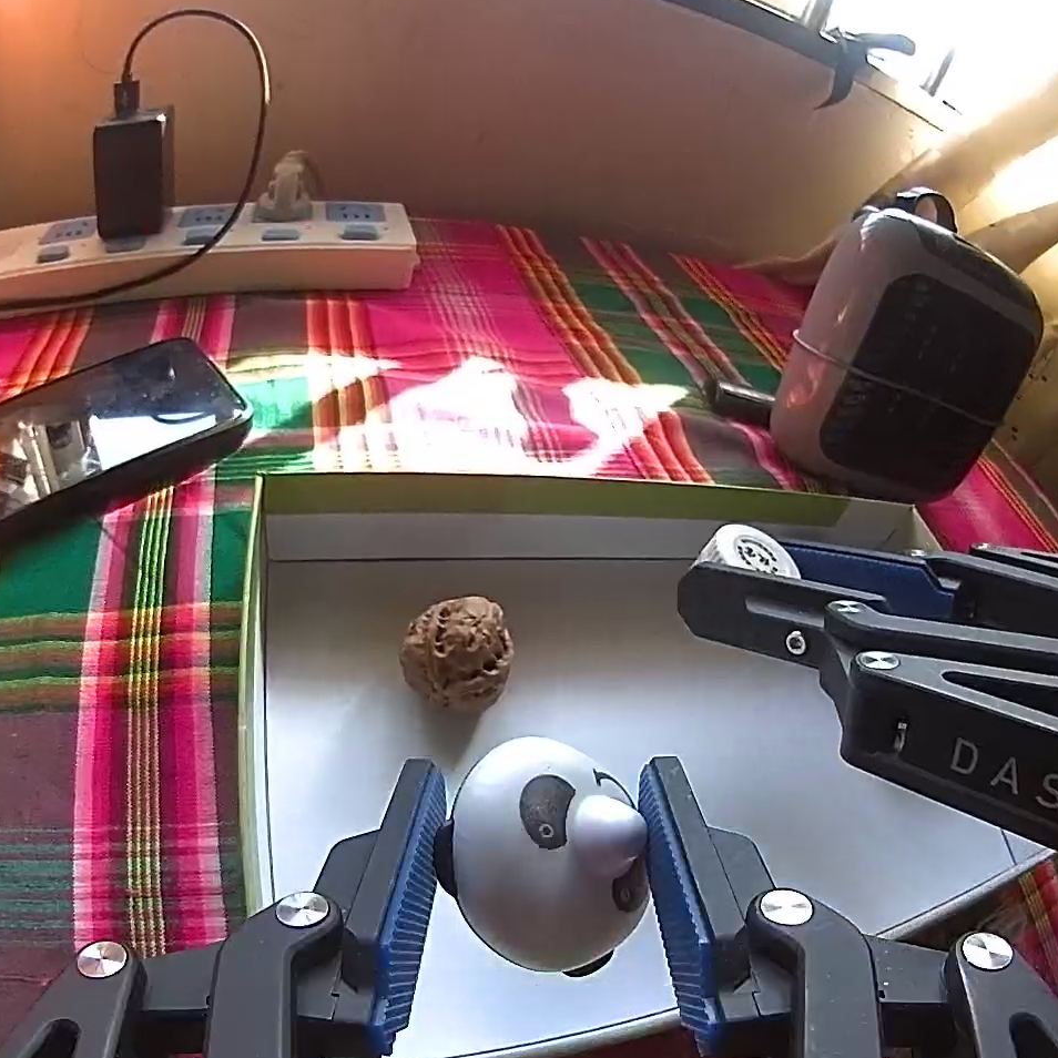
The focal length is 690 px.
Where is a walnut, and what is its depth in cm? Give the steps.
Location: (454, 652)
Edges: (399, 653), (514, 653)
Span in the image = 514 - 399 = 115 px
True span ≈ 2.8 cm
Depth = focal length · true span / span in the image = 690 · 2.8 / 115 = 16.8 cm
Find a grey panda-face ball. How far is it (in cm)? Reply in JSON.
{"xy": [540, 877], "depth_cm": 10.4}
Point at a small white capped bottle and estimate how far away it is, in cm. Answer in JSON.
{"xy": [751, 552], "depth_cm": 17.0}
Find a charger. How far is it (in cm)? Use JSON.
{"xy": [185, 256], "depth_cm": 26.8}
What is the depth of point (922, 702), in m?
0.091
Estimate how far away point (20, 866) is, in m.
0.121
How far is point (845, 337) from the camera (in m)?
0.247
